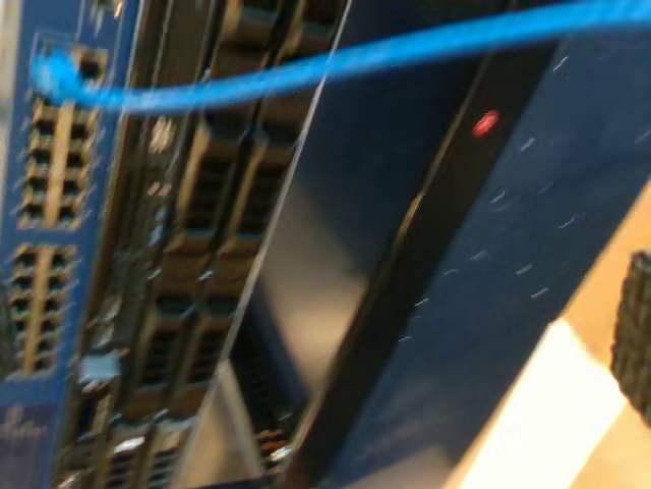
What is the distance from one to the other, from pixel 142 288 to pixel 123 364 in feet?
0.181

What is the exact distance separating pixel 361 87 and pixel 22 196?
0.634 ft

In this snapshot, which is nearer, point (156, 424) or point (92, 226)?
point (92, 226)

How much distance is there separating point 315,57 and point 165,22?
2.58 inches

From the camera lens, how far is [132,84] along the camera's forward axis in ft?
0.875

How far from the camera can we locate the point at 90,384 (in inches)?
14.00

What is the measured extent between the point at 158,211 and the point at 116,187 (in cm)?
2.2

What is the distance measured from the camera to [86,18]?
0.250 m

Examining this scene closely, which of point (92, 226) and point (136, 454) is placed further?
point (136, 454)

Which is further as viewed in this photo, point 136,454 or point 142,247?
point 136,454

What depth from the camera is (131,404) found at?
38.0 centimetres

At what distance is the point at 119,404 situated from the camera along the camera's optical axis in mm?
376

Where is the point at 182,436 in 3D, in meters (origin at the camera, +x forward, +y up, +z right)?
(0.413, -0.128, -0.099)

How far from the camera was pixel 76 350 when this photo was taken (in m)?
0.348

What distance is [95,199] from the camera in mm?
297

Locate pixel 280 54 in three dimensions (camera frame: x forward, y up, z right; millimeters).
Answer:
(276, 83, -23)

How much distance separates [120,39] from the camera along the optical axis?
0.853 feet

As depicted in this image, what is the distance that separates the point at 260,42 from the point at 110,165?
0.090 m

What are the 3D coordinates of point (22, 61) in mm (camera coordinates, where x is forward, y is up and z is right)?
(251, 73, -125)

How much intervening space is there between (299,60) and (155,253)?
0.121m

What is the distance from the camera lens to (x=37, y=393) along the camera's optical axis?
1.163ft
